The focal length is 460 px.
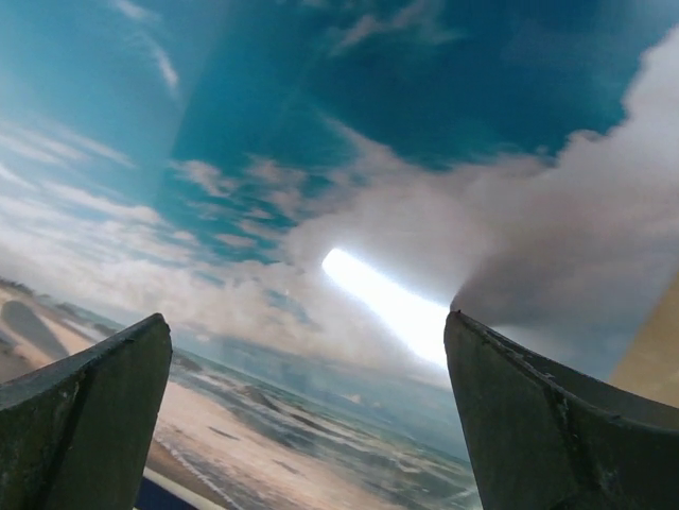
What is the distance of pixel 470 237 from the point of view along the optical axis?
5.37 inches

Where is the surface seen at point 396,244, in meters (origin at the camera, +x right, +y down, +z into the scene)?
(0.018, -0.003, 0.146)

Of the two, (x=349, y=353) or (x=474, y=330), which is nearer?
(x=474, y=330)

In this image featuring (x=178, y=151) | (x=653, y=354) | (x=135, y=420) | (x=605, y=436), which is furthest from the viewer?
(x=178, y=151)

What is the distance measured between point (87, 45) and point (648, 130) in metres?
0.170

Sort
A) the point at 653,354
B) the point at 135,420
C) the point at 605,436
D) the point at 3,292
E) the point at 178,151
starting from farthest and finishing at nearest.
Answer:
the point at 3,292 > the point at 178,151 > the point at 653,354 > the point at 135,420 > the point at 605,436

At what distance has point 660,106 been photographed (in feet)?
0.349

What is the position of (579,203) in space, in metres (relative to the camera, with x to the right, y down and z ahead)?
(0.063, -0.013, 0.122)

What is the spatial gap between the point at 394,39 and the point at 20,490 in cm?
12.3

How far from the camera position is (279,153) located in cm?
14.6

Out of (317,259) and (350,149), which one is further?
(317,259)

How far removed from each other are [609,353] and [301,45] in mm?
127

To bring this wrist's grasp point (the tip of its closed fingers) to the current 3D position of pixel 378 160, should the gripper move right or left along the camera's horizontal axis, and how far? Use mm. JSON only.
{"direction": "right", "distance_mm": 21}

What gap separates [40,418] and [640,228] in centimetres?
13.9

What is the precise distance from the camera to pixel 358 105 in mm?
130

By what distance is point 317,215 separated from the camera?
5.96 inches

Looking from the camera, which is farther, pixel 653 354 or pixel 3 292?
pixel 3 292

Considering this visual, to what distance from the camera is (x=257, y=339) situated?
0.620 ft

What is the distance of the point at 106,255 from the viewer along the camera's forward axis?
20.0 centimetres

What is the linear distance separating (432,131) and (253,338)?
0.112 m

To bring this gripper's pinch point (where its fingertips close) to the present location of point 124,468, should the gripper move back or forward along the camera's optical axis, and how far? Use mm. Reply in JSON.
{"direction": "back", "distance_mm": 42}

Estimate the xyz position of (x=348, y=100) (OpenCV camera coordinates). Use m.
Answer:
(0.002, -0.044, 0.131)

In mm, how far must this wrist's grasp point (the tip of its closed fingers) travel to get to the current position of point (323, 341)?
30

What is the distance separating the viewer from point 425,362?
163 mm

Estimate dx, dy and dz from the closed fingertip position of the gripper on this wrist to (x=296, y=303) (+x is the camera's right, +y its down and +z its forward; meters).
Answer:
(-0.006, -0.003, 0.024)

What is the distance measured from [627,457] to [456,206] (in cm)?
8.2

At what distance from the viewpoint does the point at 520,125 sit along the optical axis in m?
0.118
